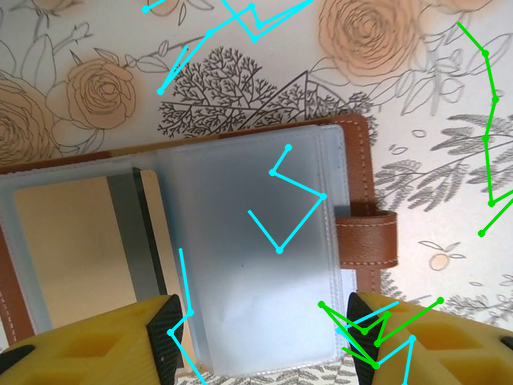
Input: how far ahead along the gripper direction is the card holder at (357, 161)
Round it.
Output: 5 cm
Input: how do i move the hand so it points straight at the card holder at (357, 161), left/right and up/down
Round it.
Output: 4 cm right; 3 cm up
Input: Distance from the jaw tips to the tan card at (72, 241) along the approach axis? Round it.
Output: 3 cm
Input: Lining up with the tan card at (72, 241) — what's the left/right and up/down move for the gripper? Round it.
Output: 7 cm left; 0 cm up
